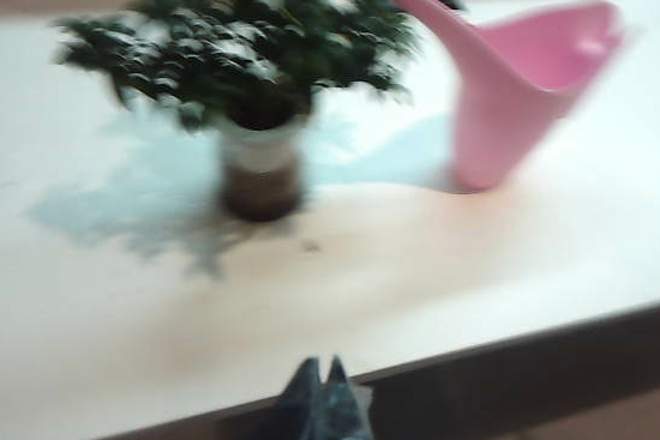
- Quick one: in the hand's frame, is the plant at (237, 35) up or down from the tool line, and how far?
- Down: 38 mm.
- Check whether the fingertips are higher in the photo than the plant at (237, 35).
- No.
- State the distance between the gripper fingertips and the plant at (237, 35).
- 361 mm.
